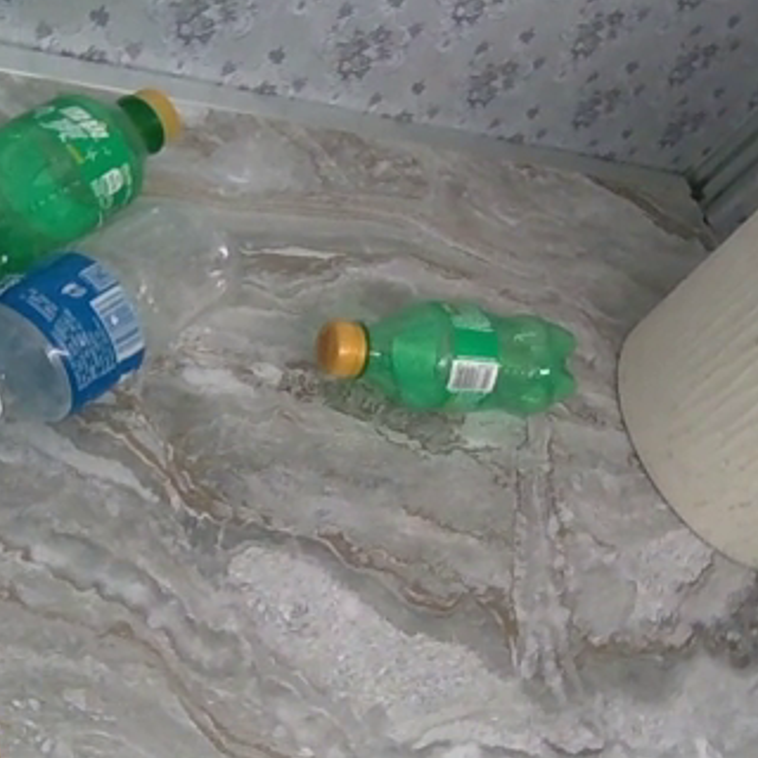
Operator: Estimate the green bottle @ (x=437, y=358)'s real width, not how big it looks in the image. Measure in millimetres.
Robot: roughly 58 mm
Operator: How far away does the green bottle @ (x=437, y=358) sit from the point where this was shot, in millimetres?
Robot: roughly 506 mm
